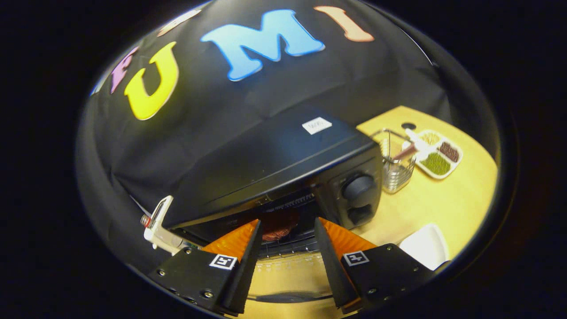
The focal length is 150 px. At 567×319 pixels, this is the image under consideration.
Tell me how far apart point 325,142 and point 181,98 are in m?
0.429

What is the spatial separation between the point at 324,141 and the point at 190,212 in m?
0.195

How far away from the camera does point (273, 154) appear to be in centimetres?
16.1

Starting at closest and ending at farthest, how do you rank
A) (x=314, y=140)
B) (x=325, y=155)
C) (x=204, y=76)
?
(x=325, y=155) < (x=314, y=140) < (x=204, y=76)

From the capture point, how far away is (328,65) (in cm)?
30.8

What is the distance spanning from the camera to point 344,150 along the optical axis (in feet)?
0.370

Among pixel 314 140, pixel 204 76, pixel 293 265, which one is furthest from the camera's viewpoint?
pixel 204 76

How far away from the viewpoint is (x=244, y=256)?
0.072 m

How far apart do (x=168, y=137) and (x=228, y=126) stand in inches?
8.97

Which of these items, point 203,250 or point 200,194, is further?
point 200,194

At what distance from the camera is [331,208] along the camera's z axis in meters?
0.141

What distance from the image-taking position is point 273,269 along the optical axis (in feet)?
0.674

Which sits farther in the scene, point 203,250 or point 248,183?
point 248,183

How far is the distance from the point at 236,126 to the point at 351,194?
35.7cm

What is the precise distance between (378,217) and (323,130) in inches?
8.06

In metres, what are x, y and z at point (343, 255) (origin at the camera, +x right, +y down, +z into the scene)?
(0.036, 0.064, 0.063)

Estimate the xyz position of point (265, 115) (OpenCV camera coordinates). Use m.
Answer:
(-0.055, -0.148, 0.372)

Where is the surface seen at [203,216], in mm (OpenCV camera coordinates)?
(-94, 71, 133)

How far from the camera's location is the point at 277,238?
0.685 feet

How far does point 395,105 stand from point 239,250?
0.655m

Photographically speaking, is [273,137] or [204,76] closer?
[273,137]

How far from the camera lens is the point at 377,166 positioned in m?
0.118

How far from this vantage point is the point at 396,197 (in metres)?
0.201
